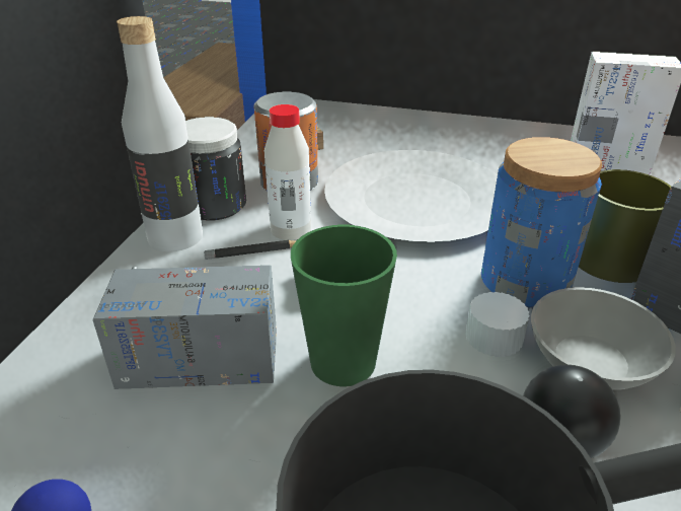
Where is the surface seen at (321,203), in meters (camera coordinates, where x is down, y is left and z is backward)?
(-0.064, 0.023, -0.732)

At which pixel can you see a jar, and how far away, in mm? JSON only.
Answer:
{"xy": [217, 167], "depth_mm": 658}

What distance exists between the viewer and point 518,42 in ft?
2.90

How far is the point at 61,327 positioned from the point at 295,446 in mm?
320

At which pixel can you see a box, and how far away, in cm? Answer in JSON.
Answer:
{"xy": [188, 326], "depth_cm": 45.2}

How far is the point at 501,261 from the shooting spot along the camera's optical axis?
21.83 inches

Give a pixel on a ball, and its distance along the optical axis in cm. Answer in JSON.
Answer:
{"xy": [579, 405], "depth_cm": 39.3}

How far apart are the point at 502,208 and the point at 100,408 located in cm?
37.5

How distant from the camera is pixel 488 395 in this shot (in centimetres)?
36.8

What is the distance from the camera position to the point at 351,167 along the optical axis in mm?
780

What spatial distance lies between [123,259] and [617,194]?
531mm

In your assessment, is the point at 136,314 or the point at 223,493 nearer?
the point at 223,493

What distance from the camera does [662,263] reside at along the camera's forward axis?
523mm

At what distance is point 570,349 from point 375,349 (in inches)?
6.97

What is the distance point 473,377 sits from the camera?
36.8 cm

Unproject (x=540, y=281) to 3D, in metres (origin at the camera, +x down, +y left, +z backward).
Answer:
(0.024, -0.184, -0.544)

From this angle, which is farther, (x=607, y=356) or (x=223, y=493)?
(x=607, y=356)

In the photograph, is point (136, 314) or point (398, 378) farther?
point (136, 314)

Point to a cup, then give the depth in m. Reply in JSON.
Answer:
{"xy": [343, 307], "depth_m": 0.428}

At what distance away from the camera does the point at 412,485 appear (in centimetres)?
40.9

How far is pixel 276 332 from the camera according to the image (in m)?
0.54
